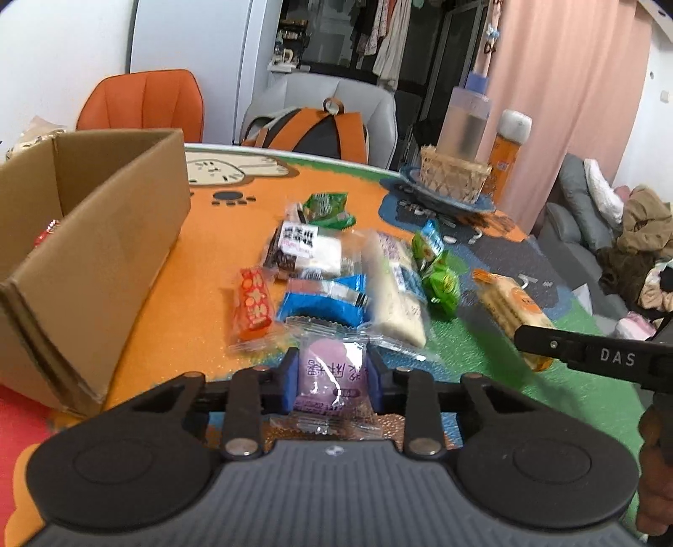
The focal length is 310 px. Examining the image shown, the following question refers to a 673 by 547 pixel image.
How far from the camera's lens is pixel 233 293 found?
0.224 metres

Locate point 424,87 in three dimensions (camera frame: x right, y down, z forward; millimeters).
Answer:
(943, -2009, 2722)

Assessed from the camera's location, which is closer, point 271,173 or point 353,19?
point 271,173

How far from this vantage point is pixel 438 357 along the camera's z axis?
21.0cm

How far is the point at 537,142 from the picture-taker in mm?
1421

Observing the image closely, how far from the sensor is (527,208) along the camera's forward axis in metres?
1.710

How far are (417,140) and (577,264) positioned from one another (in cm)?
119.8

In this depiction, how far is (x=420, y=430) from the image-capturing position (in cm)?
6.6

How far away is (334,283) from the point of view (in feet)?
0.680

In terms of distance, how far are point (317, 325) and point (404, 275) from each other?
7.6cm

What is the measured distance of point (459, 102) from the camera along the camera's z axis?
36.7cm

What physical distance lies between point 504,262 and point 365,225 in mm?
186

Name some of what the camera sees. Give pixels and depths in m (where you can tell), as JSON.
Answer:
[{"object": "red snack", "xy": [44, 236]}, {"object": "cat-pattern table mat", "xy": [236, 236], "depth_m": 0.286}, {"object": "purple round snack packet", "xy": [330, 373], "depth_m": 0.135}, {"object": "red packet", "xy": [253, 305], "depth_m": 0.193}, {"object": "blue packet", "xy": [326, 301], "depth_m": 0.203}, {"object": "black-and-white pack", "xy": [305, 250], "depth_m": 0.239}]

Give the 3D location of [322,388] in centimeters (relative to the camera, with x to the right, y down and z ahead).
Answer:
(-0.5, 4.6, 13.0)

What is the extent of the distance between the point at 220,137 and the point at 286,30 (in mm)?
2228

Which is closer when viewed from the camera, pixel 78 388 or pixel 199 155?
pixel 78 388

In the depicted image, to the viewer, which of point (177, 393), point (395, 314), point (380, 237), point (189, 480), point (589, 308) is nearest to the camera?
point (189, 480)

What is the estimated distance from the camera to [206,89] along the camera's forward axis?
925mm
